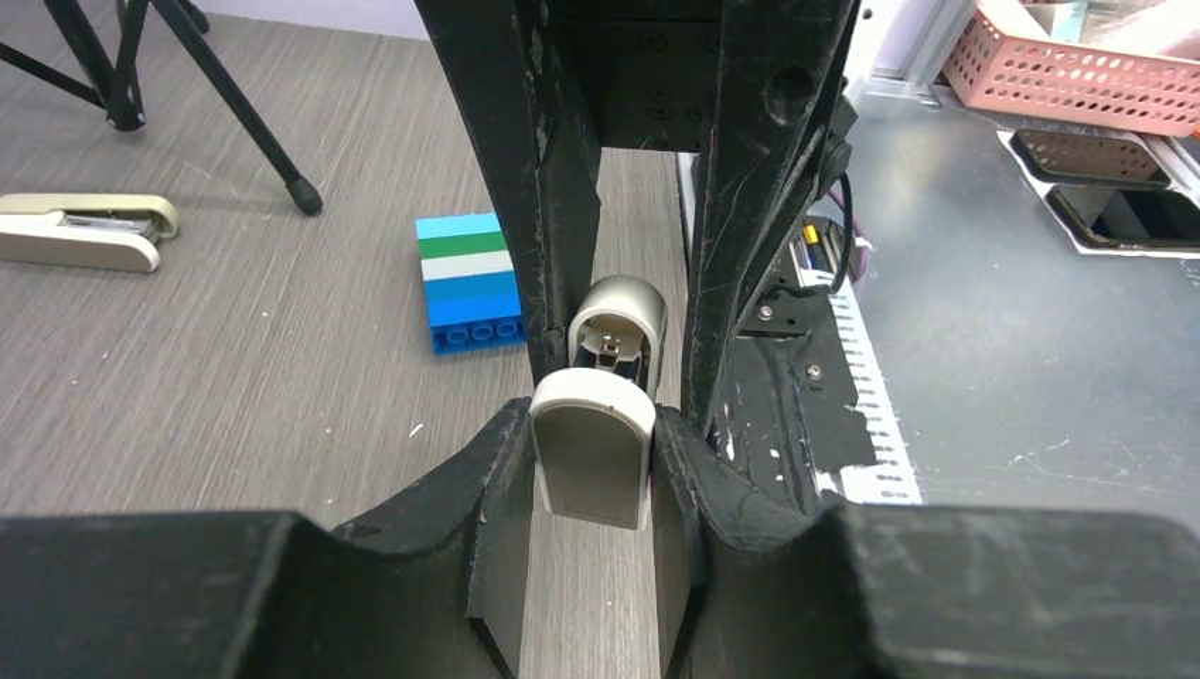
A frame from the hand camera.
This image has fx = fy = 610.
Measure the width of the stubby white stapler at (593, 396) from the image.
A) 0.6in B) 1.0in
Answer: B
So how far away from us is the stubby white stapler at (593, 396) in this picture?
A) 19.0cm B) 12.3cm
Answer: B
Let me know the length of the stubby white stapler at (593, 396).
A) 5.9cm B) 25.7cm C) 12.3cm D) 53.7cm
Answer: A
